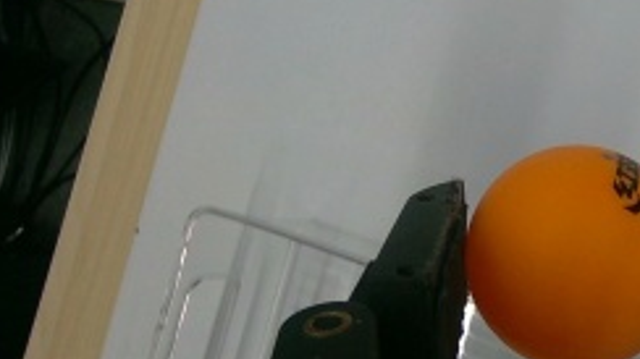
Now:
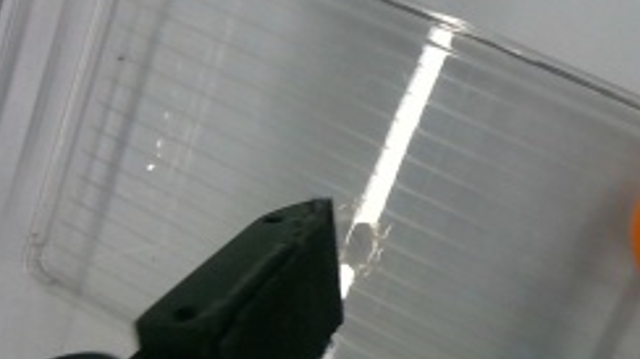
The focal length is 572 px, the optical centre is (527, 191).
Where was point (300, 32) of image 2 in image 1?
hidden
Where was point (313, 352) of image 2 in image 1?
on the gripper
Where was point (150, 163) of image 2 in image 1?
out of view
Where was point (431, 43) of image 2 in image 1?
hidden
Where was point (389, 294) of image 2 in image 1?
out of view
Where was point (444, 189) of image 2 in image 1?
out of view
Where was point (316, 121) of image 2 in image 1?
hidden
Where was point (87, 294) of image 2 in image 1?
out of view
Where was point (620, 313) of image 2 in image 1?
out of view
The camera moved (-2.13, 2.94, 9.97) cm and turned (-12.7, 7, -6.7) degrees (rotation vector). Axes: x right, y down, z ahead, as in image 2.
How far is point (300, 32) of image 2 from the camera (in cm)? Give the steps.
Match in image 1: hidden, so can't triangulate
Estimated depth ≈ 21.0 cm
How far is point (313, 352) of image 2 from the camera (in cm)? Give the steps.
Match in image 1: it moves with the camera, so can't triangulate
Estimated depth ≈ 8.4 cm
